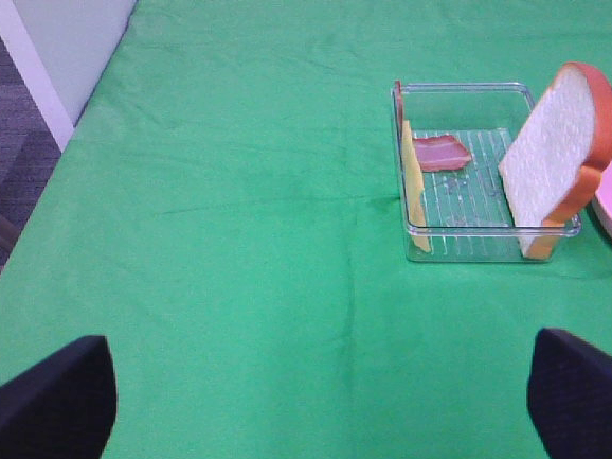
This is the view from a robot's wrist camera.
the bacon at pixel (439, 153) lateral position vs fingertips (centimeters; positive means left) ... -12
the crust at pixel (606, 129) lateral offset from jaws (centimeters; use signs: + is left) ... -20
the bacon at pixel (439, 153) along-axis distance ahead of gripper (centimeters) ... 41
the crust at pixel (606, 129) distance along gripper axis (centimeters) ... 25
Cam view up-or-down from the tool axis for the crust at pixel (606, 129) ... up
